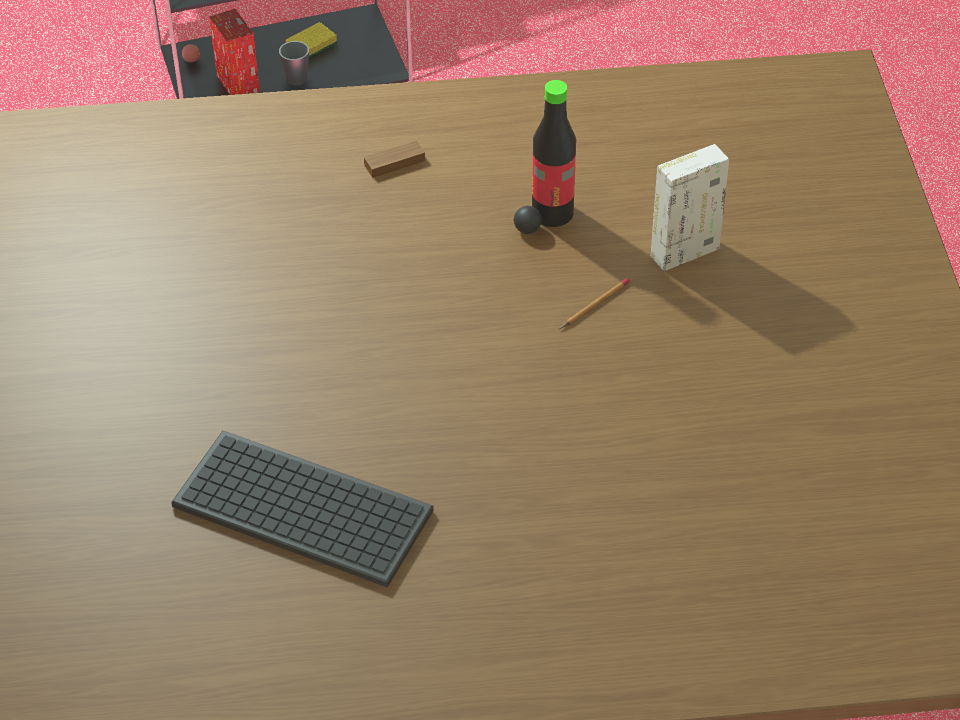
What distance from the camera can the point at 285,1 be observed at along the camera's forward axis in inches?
183.29

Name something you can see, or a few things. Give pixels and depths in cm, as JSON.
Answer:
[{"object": "ball", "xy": [527, 219], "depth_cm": 282.8}, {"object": "block", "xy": [394, 159], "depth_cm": 294.1}]

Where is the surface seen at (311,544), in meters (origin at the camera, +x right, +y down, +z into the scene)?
(-0.206, 0.226, 2.464)

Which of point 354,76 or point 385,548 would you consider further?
point 354,76

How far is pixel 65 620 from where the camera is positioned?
2411 mm

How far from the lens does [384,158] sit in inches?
115.87

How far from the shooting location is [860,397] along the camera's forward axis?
2.64 metres

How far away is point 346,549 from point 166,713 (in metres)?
0.30

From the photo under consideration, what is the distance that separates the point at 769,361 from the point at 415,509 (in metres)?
0.54

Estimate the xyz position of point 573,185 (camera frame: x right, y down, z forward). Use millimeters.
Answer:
(131, -245, 2833)

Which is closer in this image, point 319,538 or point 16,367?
point 319,538

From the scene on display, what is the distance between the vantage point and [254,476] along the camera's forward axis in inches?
99.91

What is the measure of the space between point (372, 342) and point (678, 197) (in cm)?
45.6

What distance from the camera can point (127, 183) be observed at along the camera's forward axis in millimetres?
2935

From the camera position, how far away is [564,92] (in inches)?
106.73

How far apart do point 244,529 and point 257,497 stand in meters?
0.05

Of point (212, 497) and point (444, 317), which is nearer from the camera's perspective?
point (212, 497)

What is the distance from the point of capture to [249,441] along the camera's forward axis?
2.58m
